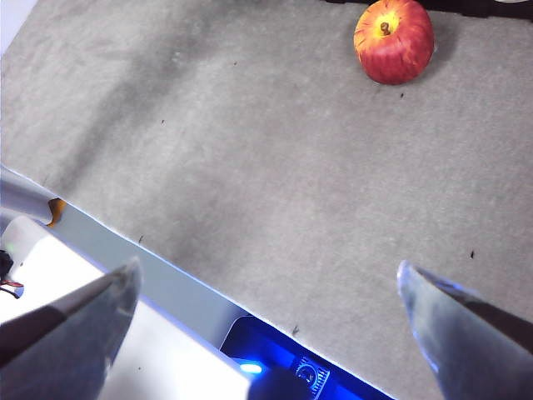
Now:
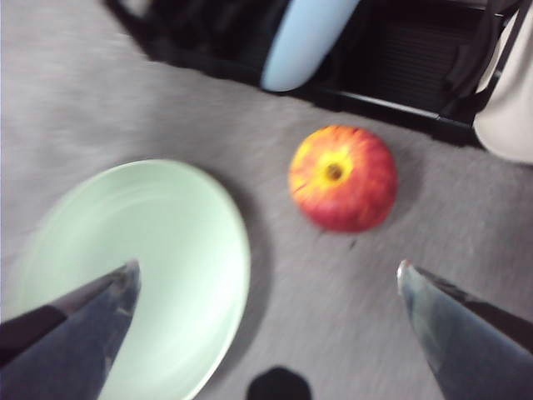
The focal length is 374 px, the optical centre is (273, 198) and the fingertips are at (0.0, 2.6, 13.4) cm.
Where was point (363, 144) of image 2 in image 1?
[406, 5]
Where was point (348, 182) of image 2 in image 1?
[395, 32]
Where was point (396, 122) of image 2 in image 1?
[435, 7]
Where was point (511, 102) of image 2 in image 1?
out of view
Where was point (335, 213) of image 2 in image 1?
[386, 56]
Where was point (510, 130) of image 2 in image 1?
out of view
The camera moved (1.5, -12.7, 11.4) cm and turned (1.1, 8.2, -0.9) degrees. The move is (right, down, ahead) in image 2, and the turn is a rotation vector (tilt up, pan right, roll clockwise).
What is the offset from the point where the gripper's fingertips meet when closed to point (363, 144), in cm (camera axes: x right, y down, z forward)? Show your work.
In image 1: (406, 5)
Lens distortion: small
Corrected for the turn = (406, 5) rotated by (-1.1, -8.2, 0.9) degrees = (350, 23)
Disparity in y = 23 - 144 = -121 px
Pixels from centre = 23 - 198 = -175 px
Depth = (focal length * move down - pixels from centre * move ahead) / disparity = (374 * (-12.7) - (-175) * 11.4) / (-121) = (-4749.8 - (-1995)) / (-121) = -2754.8 / (-121) = 22.8 cm
Right of the camera = (x - centre x) * depth / focal length = (363 - 273) * 22.8 / 374 = 5.5 cm
Down from the camera = (y - centre y) * depth / focal length = (144 - 198) * 22.8 / 374 = -3.3 cm
From the fingertips = (right, down, depth) - fingertips = (5.5, -3.3, 22.8) - (0.0, 2.6, 13.4) = (5.5, -5.9, 9.4) cm
Between the fingers? no
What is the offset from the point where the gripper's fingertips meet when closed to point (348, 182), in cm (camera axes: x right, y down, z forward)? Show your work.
In image 1: (395, 32)
Lens distortion: small
Corrected for the turn = (395, 32) rotated by (-1.1, -8.2, 0.9) degrees = (340, 48)
Disparity in y = 48 - 182 = -134 px
Pixels from centre = 48 - 198 = -150 px
Depth = (focal length * move down - pixels from centre * move ahead) / disparity = (374 * (-12.7) - (-150) * 11.4) / (-134) = (-4749.8 - (-1710)) / (-134) = -3039.8 / (-134) = 22.7 cm
Right of the camera = (x - centre x) * depth / focal length = (348 - 273) * 22.7 / 374 = 4.6 cm
Down from the camera = (y - centre y) * depth / focal length = (182 - 198) * 22.7 / 374 = -1.0 cm
From the fingertips = (right, down, depth) - fingertips = (4.6, -1.0, 22.7) - (0.0, 2.6, 13.4) = (4.6, -3.6, 9.3) cm
Between the fingers? no
